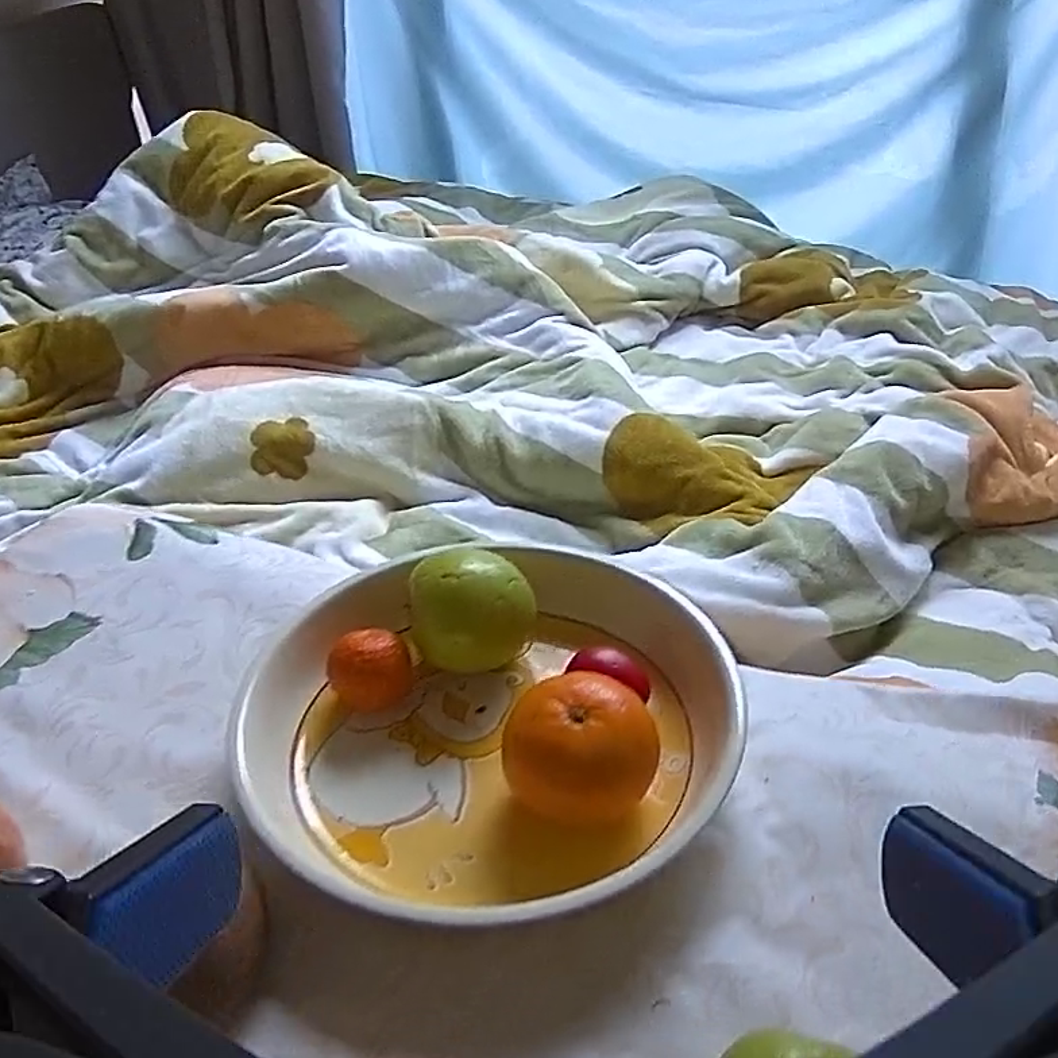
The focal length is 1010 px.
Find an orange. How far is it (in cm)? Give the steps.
Location: (582, 746)
Edge pixels: (566, 830), (596, 668)
Apparent size = sqrt((596 - 566)^2 + (830 - 668)^2) = 165 px
True size: about 5.9 cm
Depth = focal length * true size / apparent size = 1010 * 5.9 / 165 = 36.1 cm
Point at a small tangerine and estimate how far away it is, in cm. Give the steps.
Location: (369, 668)
Edge pixels: (328, 679), (414, 663)
Apparent size = sqrt((414 - 328)^2 + (679 - 663)^2) = 87 px
True size: about 3.6 cm
Depth = focal length * true size / apparent size = 1010 * 3.6 / 87 = 41.8 cm
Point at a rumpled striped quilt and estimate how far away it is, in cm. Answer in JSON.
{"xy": [811, 423], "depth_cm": 91.9}
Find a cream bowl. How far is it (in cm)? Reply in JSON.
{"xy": [710, 733], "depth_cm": 38.1}
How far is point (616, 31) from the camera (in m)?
1.416
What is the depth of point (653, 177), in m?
1.531
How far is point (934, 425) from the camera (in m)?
0.826
